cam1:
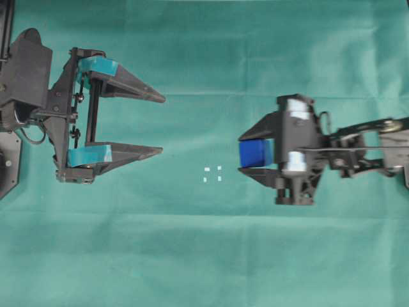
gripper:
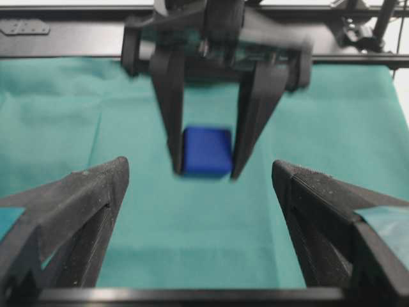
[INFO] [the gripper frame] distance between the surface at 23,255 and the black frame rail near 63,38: 72.9cm
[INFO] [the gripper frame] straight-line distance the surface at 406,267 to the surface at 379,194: 3.5cm
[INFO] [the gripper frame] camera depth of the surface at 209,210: 50.3cm
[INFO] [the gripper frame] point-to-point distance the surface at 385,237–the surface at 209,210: 41.7cm
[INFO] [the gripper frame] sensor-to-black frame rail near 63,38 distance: 74.7cm
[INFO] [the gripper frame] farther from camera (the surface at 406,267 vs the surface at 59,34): the surface at 59,34
